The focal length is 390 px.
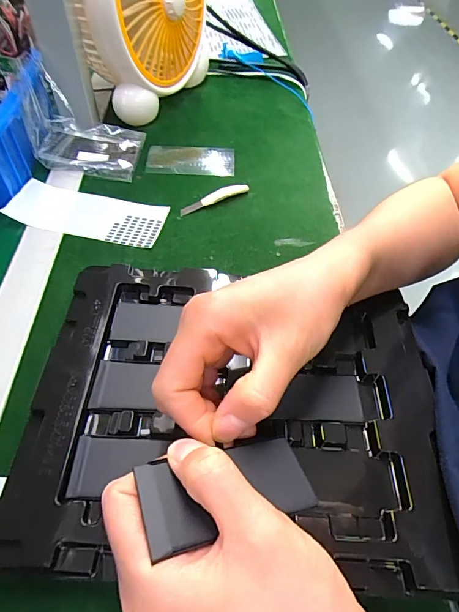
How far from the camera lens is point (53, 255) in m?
0.379

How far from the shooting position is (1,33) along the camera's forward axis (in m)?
0.433

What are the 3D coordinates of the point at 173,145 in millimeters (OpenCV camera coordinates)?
(-74, -213, 511)

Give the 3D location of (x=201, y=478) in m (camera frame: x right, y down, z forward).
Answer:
(-0.011, 0.066, 0.147)

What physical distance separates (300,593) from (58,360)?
0.216 meters

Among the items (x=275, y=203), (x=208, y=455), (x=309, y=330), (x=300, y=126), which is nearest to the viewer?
(x=208, y=455)

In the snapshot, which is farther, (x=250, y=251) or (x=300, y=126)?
(x=300, y=126)

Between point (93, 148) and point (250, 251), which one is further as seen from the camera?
point (93, 148)

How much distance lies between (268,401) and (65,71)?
1.542ft

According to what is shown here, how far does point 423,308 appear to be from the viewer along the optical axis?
1.218 ft

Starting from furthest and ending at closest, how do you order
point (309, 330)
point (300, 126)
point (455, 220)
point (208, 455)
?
point (300, 126) > point (455, 220) > point (309, 330) > point (208, 455)

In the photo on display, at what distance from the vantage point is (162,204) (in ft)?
1.404

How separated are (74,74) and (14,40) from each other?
6.8 cm

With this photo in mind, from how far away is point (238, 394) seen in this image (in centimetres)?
18.0

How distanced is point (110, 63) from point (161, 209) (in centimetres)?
20.7

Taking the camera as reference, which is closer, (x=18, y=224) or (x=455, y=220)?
(x=455, y=220)

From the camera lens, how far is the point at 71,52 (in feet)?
1.443

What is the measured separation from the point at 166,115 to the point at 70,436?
451 millimetres

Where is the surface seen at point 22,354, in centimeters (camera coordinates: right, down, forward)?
(-16.9, 3.9, 31.6)

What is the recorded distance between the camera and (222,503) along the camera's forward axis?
0.476ft

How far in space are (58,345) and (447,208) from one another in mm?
329

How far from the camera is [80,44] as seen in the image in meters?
0.455

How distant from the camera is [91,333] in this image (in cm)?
28.9
